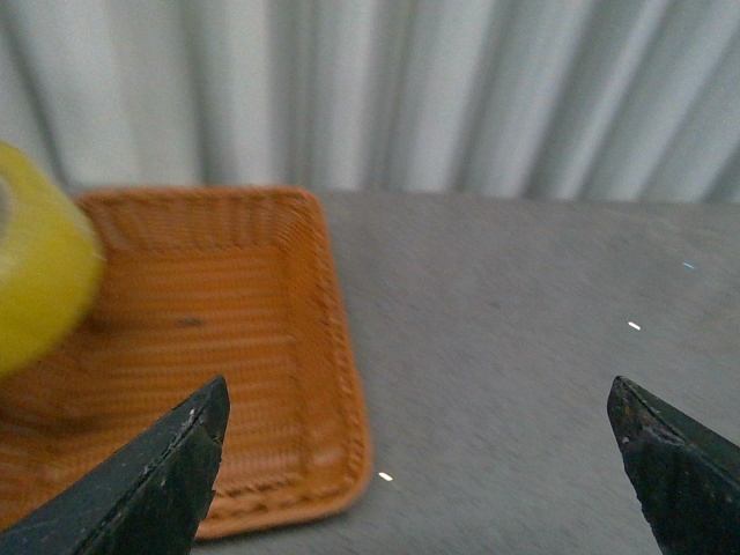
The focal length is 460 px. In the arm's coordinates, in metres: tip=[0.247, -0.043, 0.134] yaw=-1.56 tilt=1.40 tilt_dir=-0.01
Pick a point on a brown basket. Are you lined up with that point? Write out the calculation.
Brown basket: pixel (220, 283)
Where the gripper would land if lowered vertically: below the image
Error right in the image: about -0.120 m
Error up in the image: about 0.269 m
Image right, in the arm's axes = (cos(yaw), sin(yaw)) = (cos(-1.56), sin(-1.56)) = (0.011, -1.000)
Image up, in the arm's axes = (-sin(yaw), cos(yaw)) = (1.000, 0.011)
Move = error right * image right + error up * image up = -0.120 * (0.011, -1.000) + 0.269 * (1.000, 0.011) = (0.268, 0.123) m
Target = tip + move = (0.247, -0.043) + (0.268, 0.123) = (0.515, 0.080) m
Length of the move = sqrt(0.268^2 + 0.123^2) = 0.295 m
Lined up (within 0.02 m)? 0.295 >= 0.02, so no
